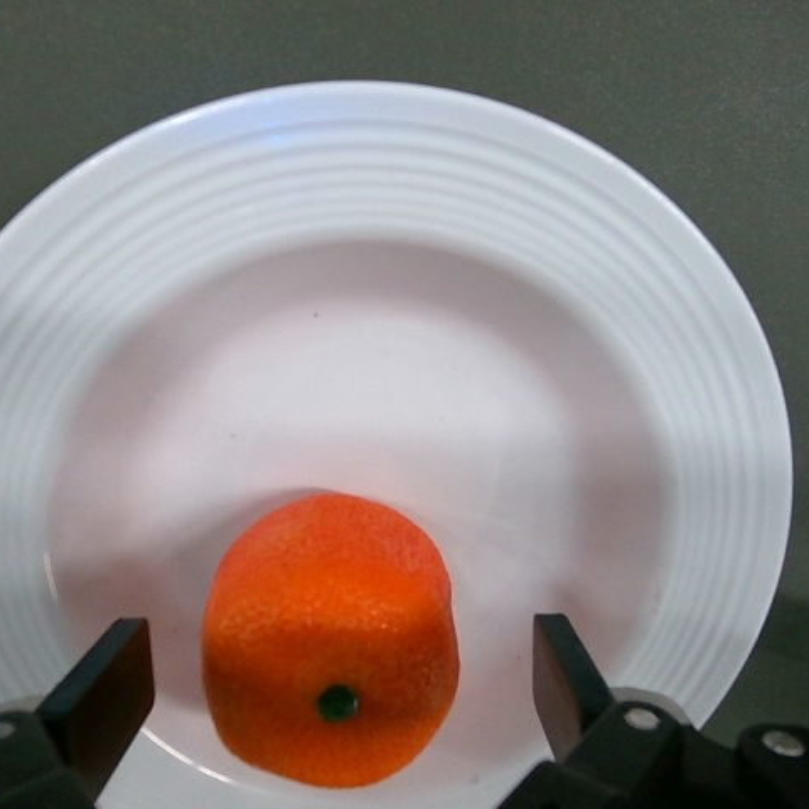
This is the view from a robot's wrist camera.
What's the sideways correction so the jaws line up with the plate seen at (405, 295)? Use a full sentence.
Measured sideways from the fingers, the position of the plate seen at (405, 295) is 1.5 centimeters right.
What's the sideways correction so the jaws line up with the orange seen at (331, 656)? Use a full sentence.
Measured sideways from the fingers, the position of the orange seen at (331, 656) is 0.1 centimeters left.
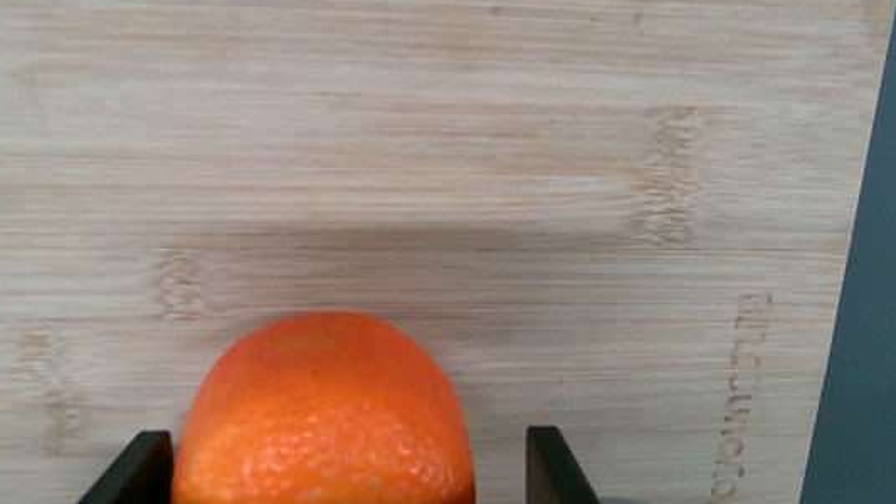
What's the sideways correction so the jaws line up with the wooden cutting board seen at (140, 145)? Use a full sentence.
Measured sideways from the fingers, the position of the wooden cutting board seen at (140, 145) is 4.9 centimeters left.
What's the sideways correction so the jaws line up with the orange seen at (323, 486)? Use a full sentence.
Measured sideways from the fingers, the position of the orange seen at (323, 486) is 0.2 centimeters left.
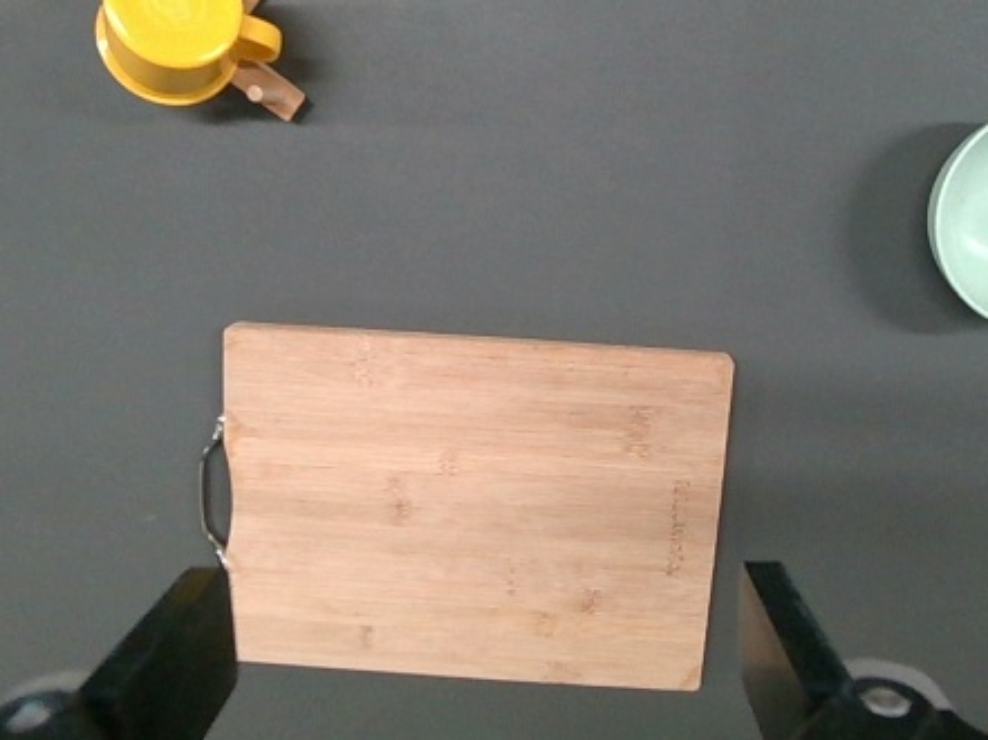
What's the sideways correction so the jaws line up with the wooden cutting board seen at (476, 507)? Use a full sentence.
Measured sideways from the fingers, the position of the wooden cutting board seen at (476, 507) is 3.6 centimeters left.
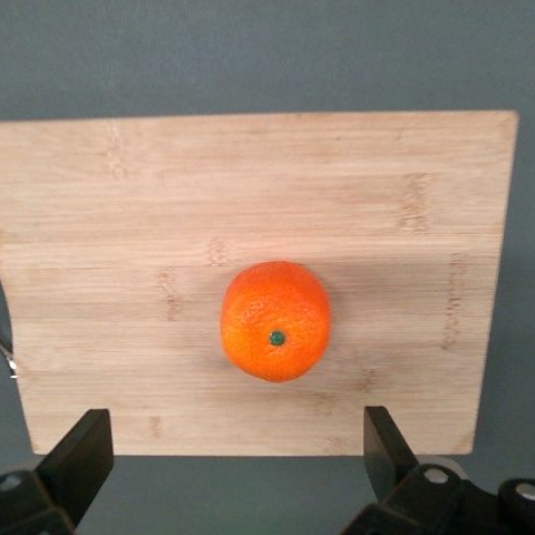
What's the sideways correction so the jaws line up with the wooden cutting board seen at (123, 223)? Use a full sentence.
Measured sideways from the fingers, the position of the wooden cutting board seen at (123, 223) is 8.1 centimeters left.
